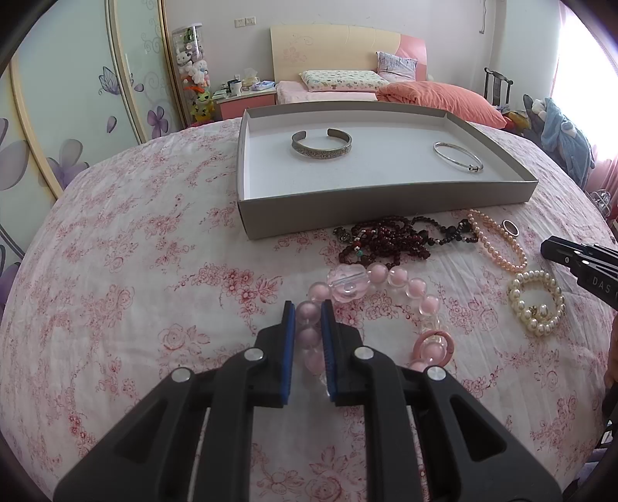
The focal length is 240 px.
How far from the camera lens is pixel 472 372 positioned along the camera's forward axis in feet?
0.329

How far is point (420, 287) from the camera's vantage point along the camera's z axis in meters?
0.129

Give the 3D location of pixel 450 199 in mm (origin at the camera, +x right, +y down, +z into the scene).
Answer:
(117, -43, 168)

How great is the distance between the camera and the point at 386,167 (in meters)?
0.224

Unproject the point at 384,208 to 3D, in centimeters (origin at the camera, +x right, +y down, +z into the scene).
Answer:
(5.5, -3.1, 16.3)

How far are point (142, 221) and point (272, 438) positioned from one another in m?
0.210

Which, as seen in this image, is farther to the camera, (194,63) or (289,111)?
(194,63)

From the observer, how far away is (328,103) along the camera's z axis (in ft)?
0.922

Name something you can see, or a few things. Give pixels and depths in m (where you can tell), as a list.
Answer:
- white pearl bracelet (536, 305)
- thin silver bangle (458, 156)
- orange pillow (440, 98): 0.899 m
- grey tray (386, 206): 0.162 m
- pink bead bracelet (382, 281)
- silver cuff (321, 143)

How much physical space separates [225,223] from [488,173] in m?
0.315

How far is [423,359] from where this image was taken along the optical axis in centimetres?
10.8

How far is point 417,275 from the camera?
0.473 ft

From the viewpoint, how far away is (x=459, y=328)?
0.118 m

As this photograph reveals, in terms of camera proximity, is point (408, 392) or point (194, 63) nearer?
point (408, 392)

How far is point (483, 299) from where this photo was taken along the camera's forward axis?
0.129m

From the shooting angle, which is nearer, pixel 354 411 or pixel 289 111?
pixel 354 411

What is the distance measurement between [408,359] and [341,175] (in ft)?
0.545

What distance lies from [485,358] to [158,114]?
1.985 meters
